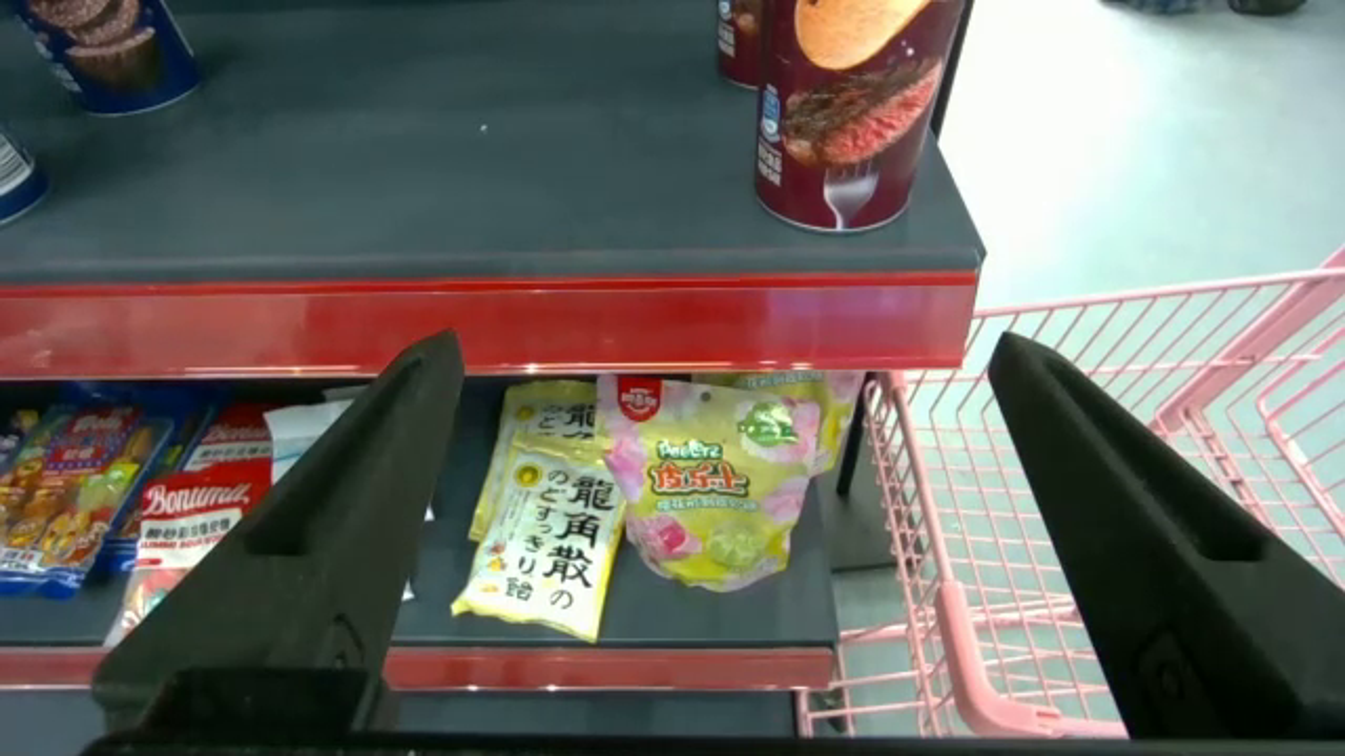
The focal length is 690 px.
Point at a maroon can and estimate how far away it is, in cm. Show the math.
Pixel: (856, 51)
Edges: (759, 102), (928, 119)
Size in the image = sqrt((928 - 759)^2 + (119 - 102)^2) = 170 px
Actual size ≈ 6.1 cm
Depth = focal length * actual size / size in the image = 690 * 6.1 / 170 = 24.8 cm
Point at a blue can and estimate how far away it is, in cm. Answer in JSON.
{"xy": [114, 49], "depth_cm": 35.3}
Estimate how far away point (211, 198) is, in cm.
31.6
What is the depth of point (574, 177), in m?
0.313
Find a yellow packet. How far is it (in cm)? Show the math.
Pixel: (711, 448)
Edges: (614, 476), (804, 499)
Size in the image = sqrt((804 - 614)^2 + (499 - 476)^2) = 191 px
Actual size ≈ 15.0 cm
Depth = focal length * actual size / size in the image = 690 * 15.0 / 191 = 54.2 cm
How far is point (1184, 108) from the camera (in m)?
2.177
